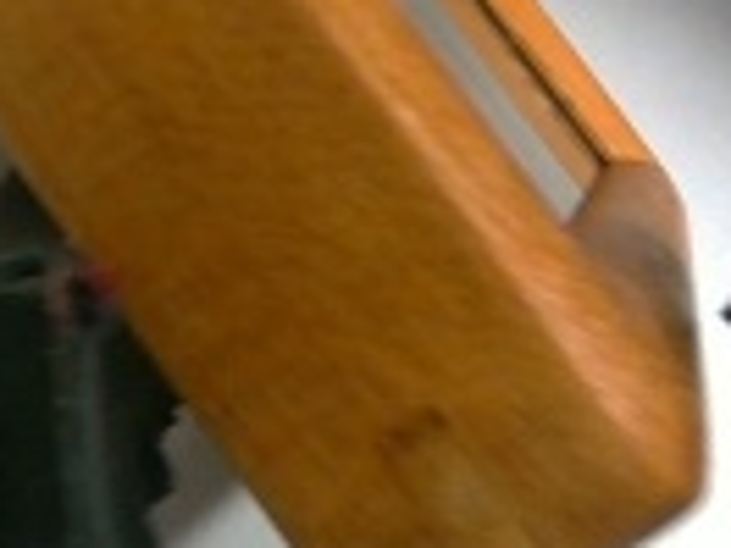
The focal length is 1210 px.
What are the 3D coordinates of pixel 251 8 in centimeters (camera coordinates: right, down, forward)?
(-0.8, -1.9, 8.4)

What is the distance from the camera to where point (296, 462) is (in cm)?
8.9

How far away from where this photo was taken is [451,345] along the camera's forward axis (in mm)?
86

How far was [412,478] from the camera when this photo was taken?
0.286ft

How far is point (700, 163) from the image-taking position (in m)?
0.212

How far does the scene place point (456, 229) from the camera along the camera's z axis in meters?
0.085

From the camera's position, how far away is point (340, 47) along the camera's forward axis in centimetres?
8.4

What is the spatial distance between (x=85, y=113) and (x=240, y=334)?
2.0 centimetres

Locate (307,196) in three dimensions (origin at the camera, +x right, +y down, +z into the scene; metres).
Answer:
(-0.004, -0.006, 0.086)

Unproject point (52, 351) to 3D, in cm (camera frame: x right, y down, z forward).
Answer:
(-1.8, 0.4, 7.1)

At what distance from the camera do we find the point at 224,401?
0.078 m

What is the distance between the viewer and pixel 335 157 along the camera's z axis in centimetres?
8.5

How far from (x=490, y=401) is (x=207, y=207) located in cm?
2.4

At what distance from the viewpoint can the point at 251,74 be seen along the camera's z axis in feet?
0.279
